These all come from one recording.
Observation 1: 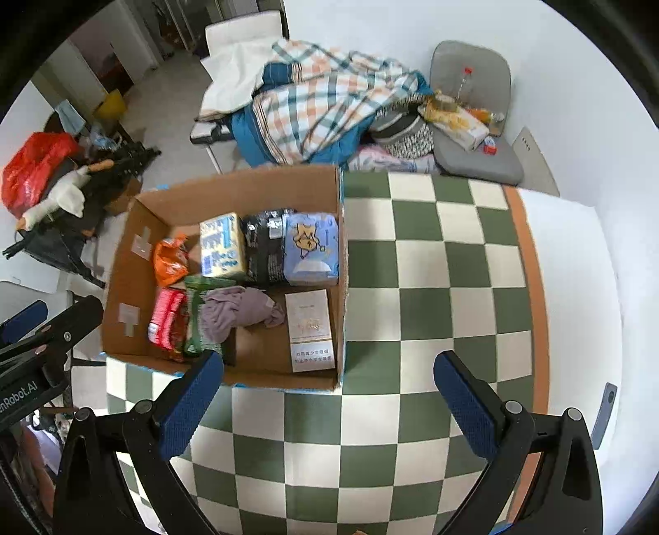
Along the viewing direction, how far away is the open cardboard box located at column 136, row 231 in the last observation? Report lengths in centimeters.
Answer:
31.8 centimeters.
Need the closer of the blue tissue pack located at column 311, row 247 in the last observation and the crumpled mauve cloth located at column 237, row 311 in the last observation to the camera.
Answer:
The crumpled mauve cloth.
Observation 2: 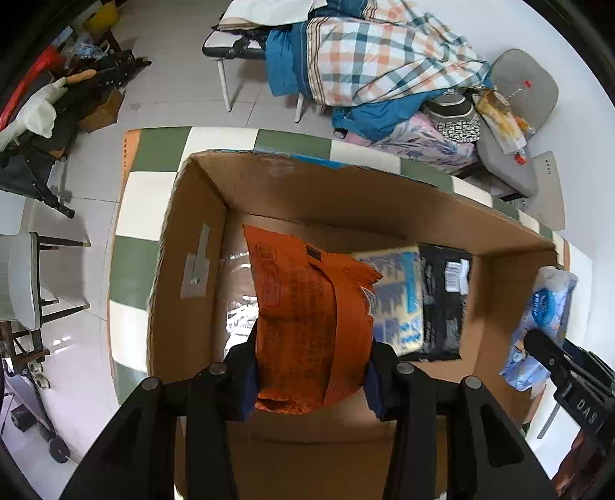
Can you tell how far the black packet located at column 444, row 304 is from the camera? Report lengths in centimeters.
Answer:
20.3 centimeters.
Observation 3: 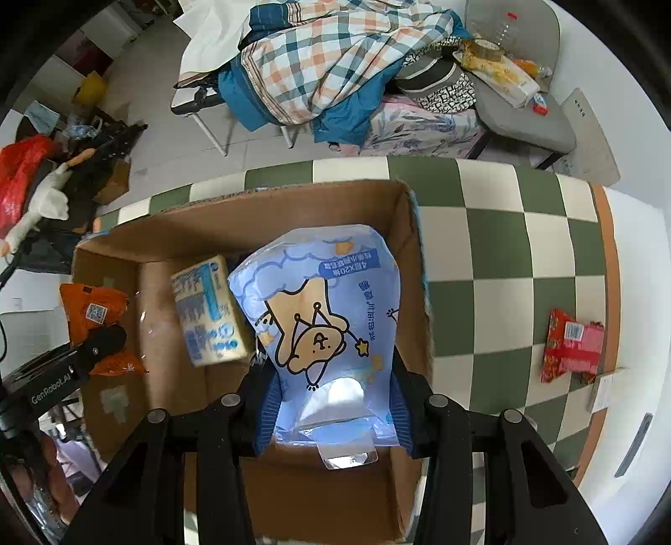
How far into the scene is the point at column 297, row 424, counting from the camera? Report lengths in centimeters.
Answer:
9.7 centimeters.
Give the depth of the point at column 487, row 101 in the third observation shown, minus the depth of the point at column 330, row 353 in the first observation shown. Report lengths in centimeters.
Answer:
20.4 centimeters.
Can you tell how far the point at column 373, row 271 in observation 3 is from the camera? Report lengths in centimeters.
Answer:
9.1 centimeters.
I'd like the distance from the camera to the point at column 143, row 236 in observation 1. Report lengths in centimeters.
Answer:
33.7 centimeters.
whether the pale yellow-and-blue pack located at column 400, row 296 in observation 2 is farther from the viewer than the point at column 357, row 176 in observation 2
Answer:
Yes.
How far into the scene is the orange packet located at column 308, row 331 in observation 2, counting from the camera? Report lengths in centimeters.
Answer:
8.7 centimeters.
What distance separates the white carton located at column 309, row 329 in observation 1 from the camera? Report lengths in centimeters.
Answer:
31.5 centimeters.
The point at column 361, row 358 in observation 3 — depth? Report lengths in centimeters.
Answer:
9.3 centimeters.
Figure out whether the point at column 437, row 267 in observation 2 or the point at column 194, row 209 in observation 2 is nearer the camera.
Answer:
The point at column 194, row 209 in observation 2.
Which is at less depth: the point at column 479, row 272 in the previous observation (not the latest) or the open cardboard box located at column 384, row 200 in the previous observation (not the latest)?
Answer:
The open cardboard box located at column 384, row 200 in the previous observation (not the latest).
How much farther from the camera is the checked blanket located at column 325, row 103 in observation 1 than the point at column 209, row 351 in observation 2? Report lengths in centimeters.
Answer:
51.3 centimeters.
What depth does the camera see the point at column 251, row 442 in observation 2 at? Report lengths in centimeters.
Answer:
19.1 centimeters.
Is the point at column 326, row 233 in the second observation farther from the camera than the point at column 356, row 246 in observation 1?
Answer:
No.
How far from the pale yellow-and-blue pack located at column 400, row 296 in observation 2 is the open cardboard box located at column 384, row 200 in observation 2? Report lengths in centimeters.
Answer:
7.8 centimeters.
